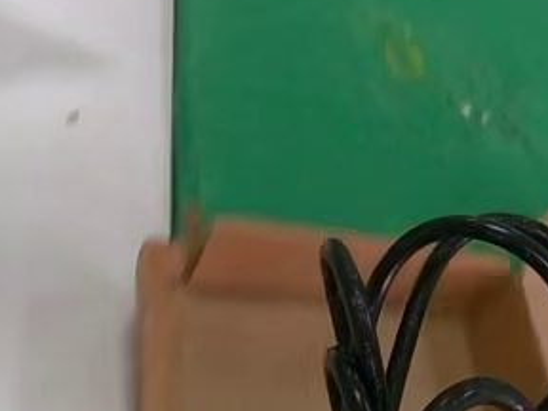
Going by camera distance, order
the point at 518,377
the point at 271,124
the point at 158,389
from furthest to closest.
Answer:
the point at 271,124 → the point at 518,377 → the point at 158,389

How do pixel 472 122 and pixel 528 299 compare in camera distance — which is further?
pixel 472 122

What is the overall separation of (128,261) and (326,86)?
0.203m

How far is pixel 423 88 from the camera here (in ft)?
1.840

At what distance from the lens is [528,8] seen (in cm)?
68.2

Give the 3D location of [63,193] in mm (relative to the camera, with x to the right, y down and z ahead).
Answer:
(-113, -6, 414)

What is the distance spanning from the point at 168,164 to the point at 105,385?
144 millimetres

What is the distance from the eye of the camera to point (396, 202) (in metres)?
0.483

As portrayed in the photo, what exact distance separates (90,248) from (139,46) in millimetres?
162

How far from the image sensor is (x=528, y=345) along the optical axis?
0.389 meters

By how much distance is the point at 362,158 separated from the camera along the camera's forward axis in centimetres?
49.7

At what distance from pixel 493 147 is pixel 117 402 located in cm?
33.8

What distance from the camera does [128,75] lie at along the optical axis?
482mm

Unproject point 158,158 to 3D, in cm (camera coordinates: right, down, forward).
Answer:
(-6.7, -2.7, 45.0)

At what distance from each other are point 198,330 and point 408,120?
0.241 meters

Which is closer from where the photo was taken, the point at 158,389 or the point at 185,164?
the point at 158,389

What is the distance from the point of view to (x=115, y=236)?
1.337 feet

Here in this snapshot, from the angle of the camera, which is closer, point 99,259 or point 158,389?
point 158,389

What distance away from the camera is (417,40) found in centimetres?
59.4

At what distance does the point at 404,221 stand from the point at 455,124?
0.115 m

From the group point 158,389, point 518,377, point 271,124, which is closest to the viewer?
point 158,389

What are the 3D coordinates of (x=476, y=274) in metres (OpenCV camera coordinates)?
(0.113, 0.039, 0.409)

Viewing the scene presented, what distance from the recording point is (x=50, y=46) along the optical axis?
0.476 meters
